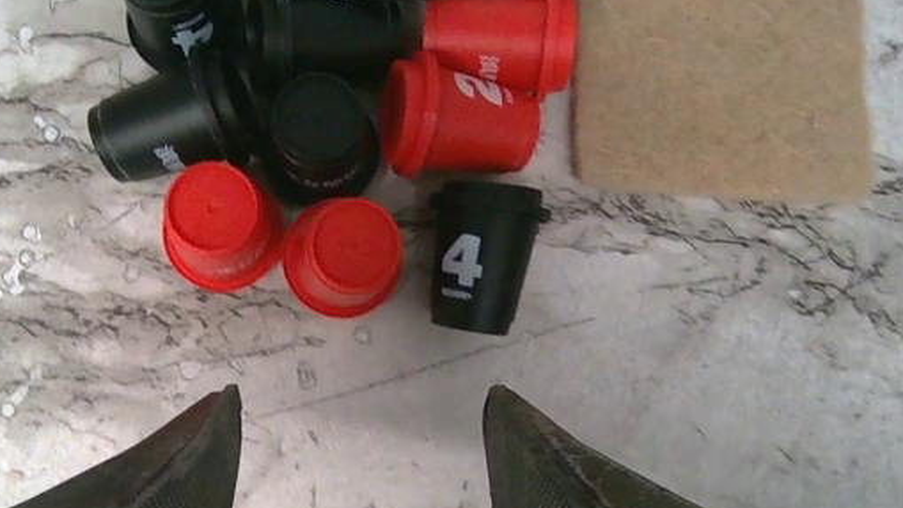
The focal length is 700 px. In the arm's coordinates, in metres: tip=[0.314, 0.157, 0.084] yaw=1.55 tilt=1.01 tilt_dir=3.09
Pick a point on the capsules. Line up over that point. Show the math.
Capsules: at (334, 91)
Spot straight below the gripper: (344, 411)
Error right in the picture ~ -0.004 m
Error up in the picture ~ 0.084 m
Picture right, in the arm's axes = (cos(yaw), sin(yaw)) = (cos(1.55), sin(1.55)) = (0.021, 1.000)
Picture up, in the arm's axes = (-sin(yaw), cos(yaw)) = (-1.000, 0.021)
Move = error right * picture right + error up * picture up = -0.004 * (0.021, 1.000) + 0.084 * (-1.000, 0.021) = (-0.084, -0.002) m
Goal = tip + move = (0.314, 0.157) + (-0.084, -0.002) = (0.230, 0.155) m
Distance to move = sqrt((-0.084)**2 + (-0.002)**2) = 0.084 m
Lined up before moving (within 0.02 m)? 0.084 >= 0.02, so no
